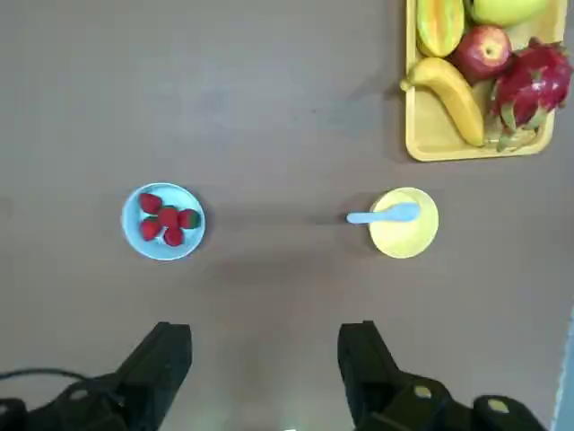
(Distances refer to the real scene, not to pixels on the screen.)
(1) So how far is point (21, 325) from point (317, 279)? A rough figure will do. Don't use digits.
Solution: fifty centimetres
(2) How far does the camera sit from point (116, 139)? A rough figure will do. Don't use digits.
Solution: fifty-three centimetres
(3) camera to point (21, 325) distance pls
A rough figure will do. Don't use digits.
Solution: fifty-seven centimetres
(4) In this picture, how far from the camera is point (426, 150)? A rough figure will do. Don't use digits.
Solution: fifty-nine centimetres
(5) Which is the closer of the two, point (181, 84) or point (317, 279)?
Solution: point (181, 84)
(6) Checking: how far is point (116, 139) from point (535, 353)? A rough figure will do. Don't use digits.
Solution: ninety centimetres
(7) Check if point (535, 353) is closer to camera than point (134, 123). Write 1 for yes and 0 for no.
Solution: 0
